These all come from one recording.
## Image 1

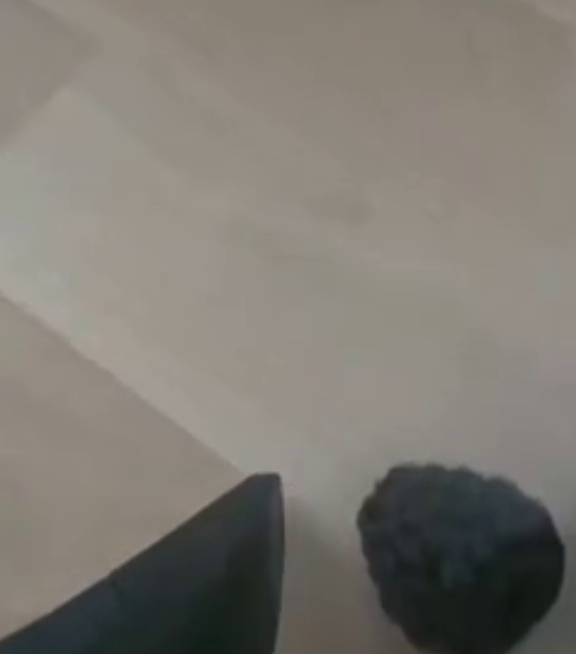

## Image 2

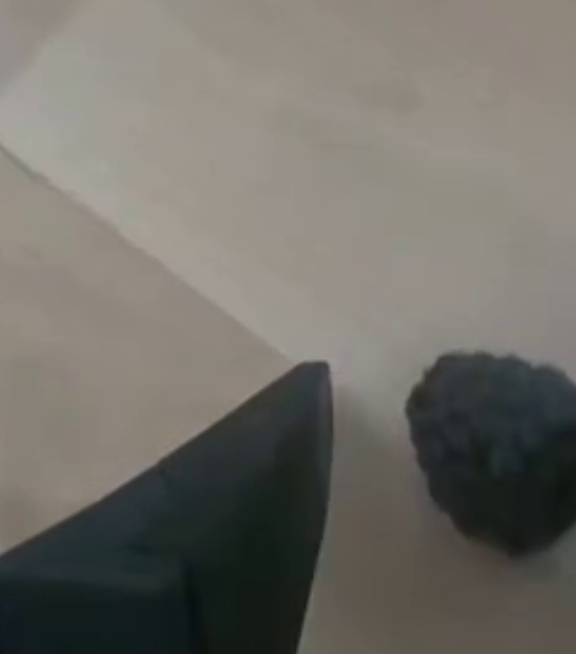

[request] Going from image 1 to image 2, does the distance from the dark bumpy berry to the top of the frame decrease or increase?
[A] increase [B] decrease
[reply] [B] decrease
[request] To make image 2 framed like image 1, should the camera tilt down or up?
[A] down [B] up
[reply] [B] up
